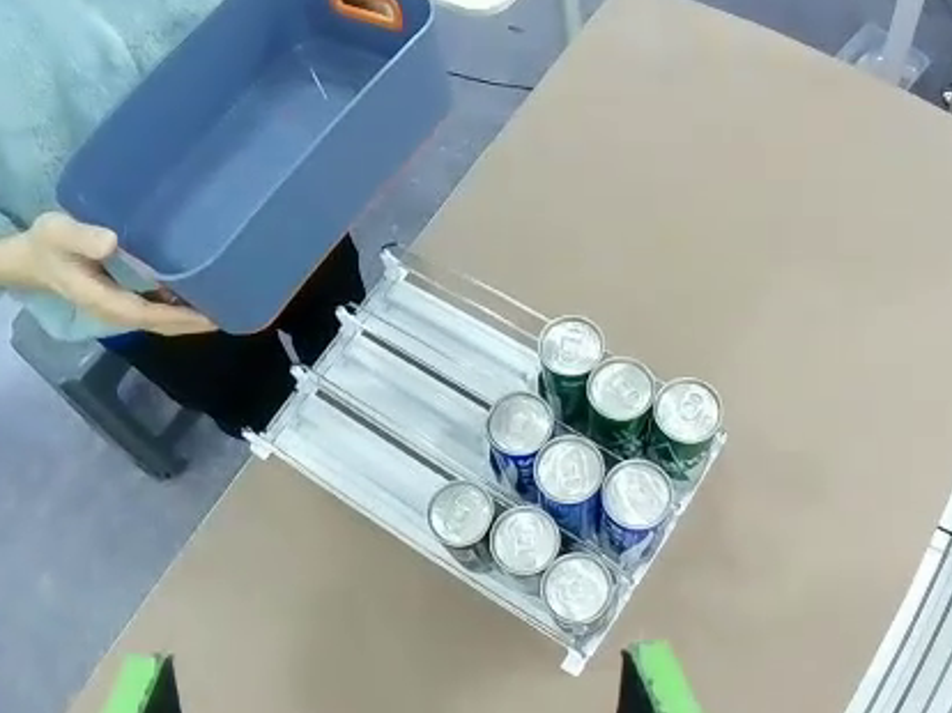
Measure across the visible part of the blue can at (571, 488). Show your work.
Physical span ~ 4.7 cm
Endpoints: (536, 488), (601, 488)
Span in pixels = 601 - 536 = 65 px
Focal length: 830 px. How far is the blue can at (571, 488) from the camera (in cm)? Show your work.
Depth = focal length * physical span / span in pixels = 830 * 4.7 / 65 = 60.0 cm
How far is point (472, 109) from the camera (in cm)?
211.5
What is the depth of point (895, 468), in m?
0.67
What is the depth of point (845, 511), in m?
0.66
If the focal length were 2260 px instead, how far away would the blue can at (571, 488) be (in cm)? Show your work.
Depth = focal length * physical span / span in pixels = 2260 * 4.7 / 65 = 163.4 cm
